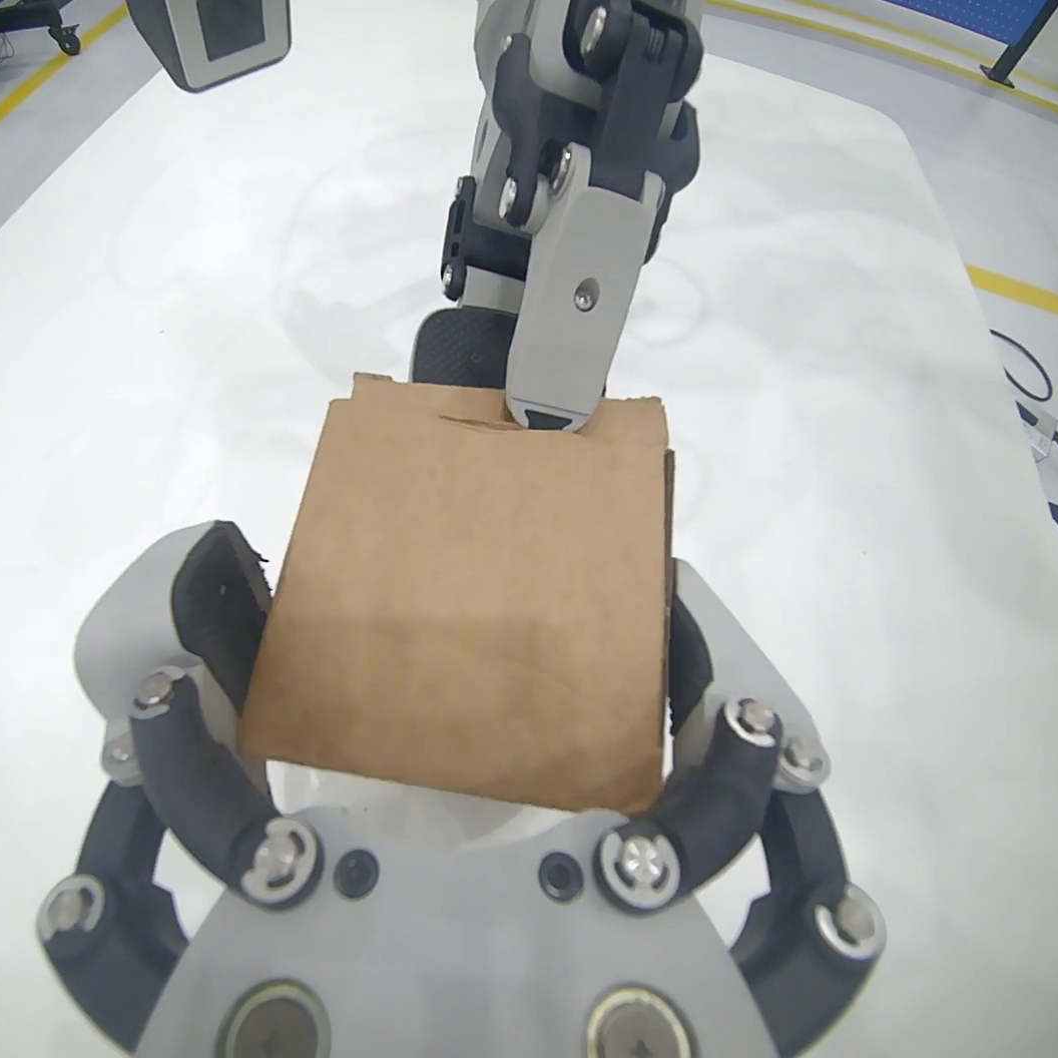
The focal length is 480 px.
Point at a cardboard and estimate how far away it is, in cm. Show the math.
Position in the image: (471, 615)
Opposite edges: (448, 789), (480, 390)
Size in pixels = sqrt((480 - 448)^2 + (789 - 390)^2) = 400 px
Real size ≈ 8.8 cm
Depth = focal length * real size / size in pixels = 480 * 8.8 / 400 = 10.6 cm
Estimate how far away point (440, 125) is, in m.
0.311
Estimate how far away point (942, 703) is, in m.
0.184
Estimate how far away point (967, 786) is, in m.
0.171
